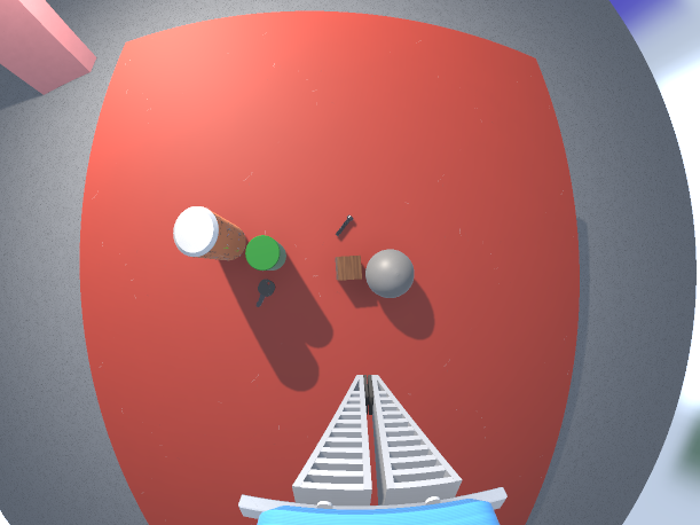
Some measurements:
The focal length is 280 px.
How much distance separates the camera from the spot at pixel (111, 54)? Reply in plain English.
Roughly 87.0cm.
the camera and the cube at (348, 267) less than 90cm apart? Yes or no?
Yes.
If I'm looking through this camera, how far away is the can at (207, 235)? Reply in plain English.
It's 25.9cm away.
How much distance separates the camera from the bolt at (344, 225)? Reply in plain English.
The camera is 40.6cm from the bolt at (344, 225).
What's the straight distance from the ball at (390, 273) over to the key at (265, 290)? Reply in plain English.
About 17.8cm.
